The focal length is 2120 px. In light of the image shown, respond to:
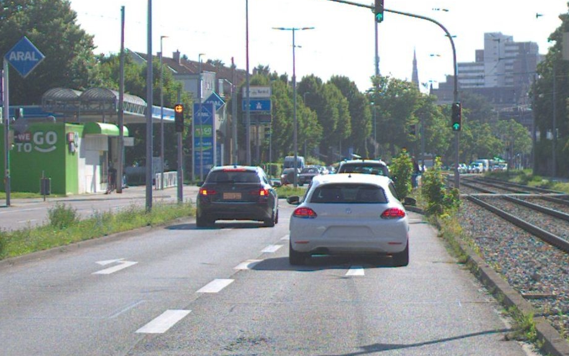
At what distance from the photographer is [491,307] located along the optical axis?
21718 mm

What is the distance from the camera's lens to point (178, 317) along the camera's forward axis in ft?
66.8

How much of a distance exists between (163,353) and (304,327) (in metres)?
2.65

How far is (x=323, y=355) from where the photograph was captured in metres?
16.7

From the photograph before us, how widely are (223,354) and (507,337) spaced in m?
2.76

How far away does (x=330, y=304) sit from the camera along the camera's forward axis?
22310 millimetres

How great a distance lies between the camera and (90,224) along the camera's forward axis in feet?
136

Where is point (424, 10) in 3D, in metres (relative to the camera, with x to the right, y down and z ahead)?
(4.12, -4.86, 62.18)

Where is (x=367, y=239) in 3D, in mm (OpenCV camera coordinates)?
(1198, 882, 30566)

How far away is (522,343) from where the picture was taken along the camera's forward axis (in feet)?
57.7

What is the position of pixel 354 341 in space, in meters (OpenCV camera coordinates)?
(0.59, 1.36, 17.83)

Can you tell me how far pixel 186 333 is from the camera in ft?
61.8

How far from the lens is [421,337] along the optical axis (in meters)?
18.2

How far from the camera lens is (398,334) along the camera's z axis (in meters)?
18.5

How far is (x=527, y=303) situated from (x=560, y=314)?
224cm

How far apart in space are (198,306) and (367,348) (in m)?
5.30

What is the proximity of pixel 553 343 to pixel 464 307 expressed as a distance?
4.61 meters
